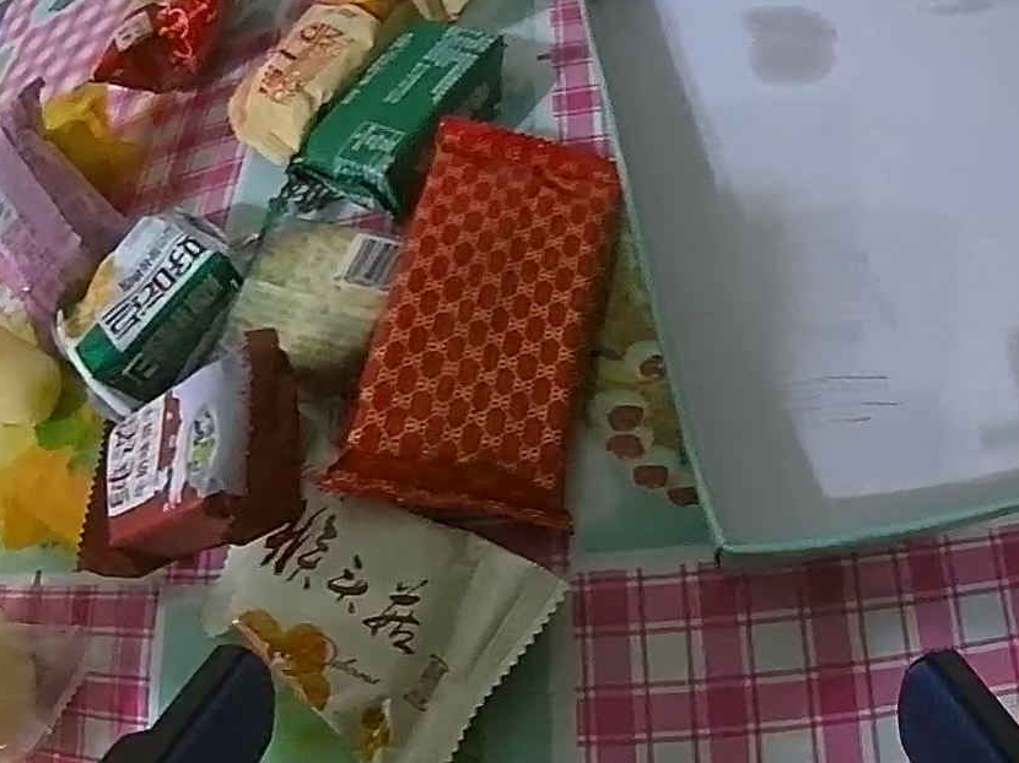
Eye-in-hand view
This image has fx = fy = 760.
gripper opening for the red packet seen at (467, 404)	55 millimetres.
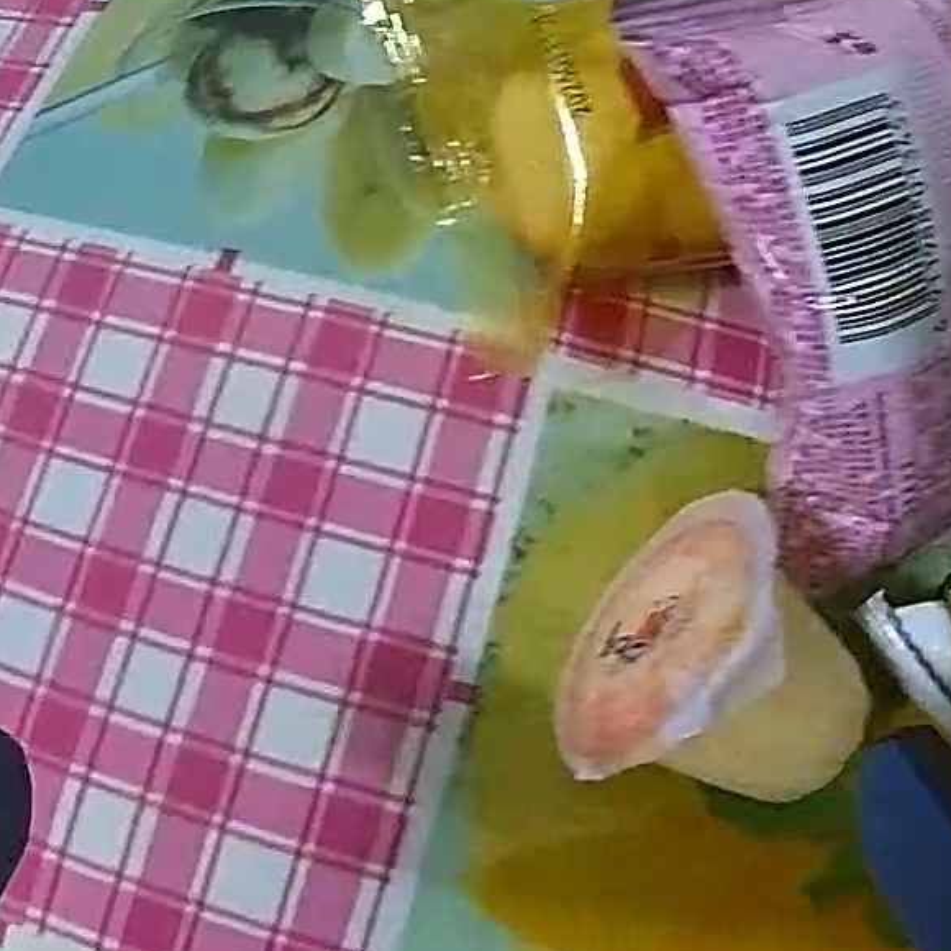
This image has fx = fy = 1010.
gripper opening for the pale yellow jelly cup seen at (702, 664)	42 millimetres.
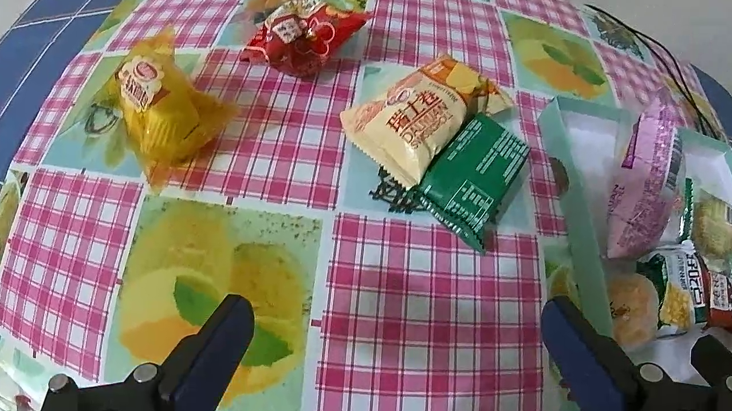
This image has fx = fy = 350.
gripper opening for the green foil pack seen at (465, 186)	42 millimetres.
